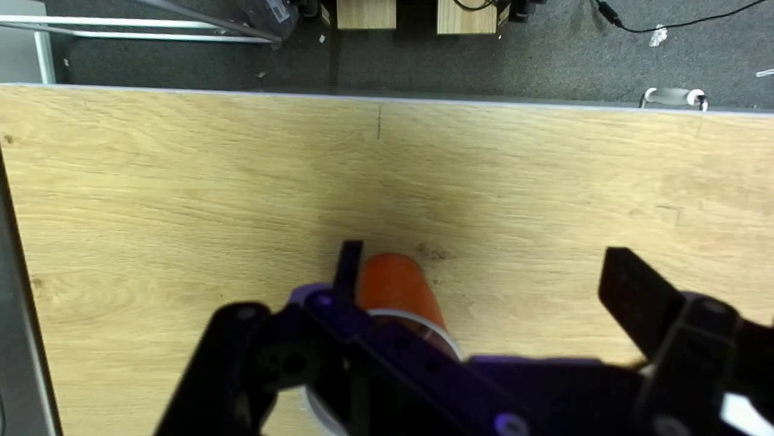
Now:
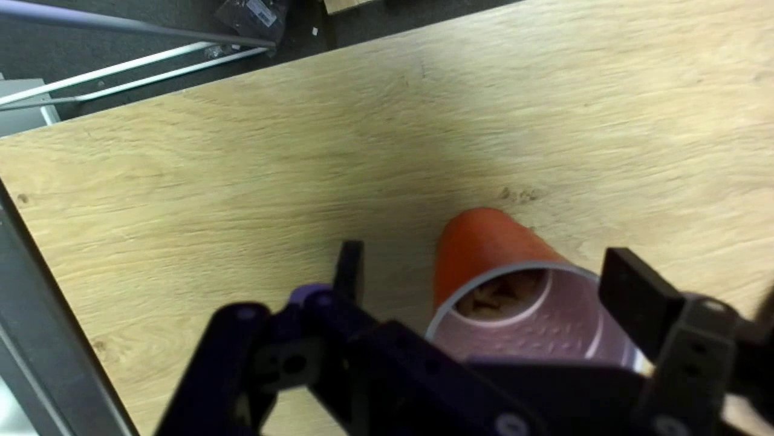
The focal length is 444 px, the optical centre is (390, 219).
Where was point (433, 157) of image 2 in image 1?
[370, 203]
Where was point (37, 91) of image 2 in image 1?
[37, 20]
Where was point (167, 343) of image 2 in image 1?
[100, 296]
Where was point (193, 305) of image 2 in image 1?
[133, 269]
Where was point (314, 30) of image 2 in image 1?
[322, 38]
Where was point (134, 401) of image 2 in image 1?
[53, 339]
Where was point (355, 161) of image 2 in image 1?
[305, 188]
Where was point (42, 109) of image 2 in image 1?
[36, 34]
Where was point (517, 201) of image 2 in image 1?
[428, 256]
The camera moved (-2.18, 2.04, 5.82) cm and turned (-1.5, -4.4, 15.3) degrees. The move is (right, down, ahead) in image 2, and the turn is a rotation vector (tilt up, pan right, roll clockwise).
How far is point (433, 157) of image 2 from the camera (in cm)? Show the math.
In image 1: (370, 203)
Lens distortion: small
Corrected for the turn = (370, 203) rotated by (1.5, 4.4, -15.3) degrees = (399, 193)
Parallax in y = 193 - 157 = 36 px
Pixels from centre = 193 - 219 = -26 px
Depth = (focal length * move down - pixels from centre * move ahead) / parallax = (444 * 2.04 - (-26) * 5.82) / 36 = (905.76 - (-151.32)) / 36 = 1057.08 / 36 = 29.4 cm
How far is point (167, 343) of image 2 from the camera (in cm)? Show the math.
In image 1: (100, 296)
Lens distortion: small
Corrected for the turn = (100, 296) rotated by (1.5, 4.4, -15.3) degrees = (175, 347)
Parallax in x = 175 - 167 = 8 px, too small to triangulate
Depth by eye ~ 34.6 cm
